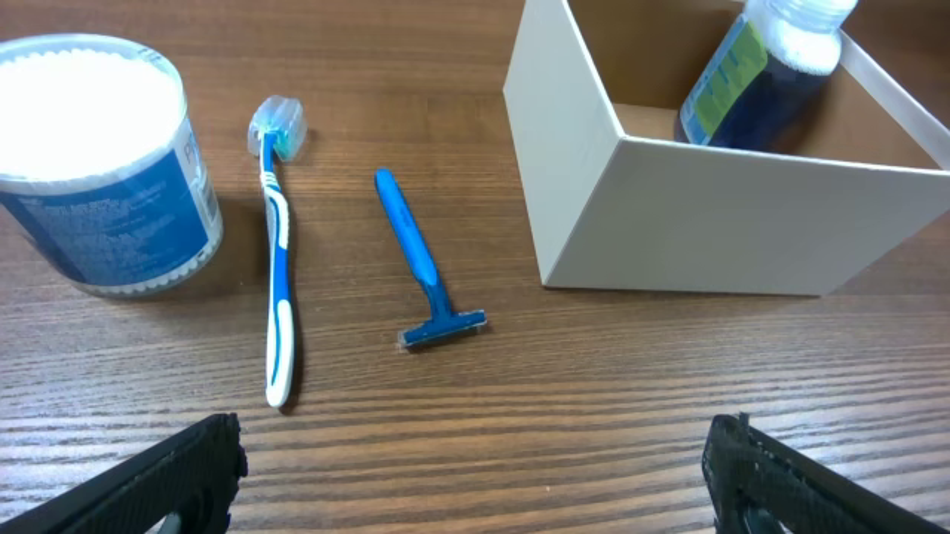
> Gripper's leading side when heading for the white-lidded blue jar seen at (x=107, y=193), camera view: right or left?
left
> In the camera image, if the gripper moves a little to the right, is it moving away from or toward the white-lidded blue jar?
away from
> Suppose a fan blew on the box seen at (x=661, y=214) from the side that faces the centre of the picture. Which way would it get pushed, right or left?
right
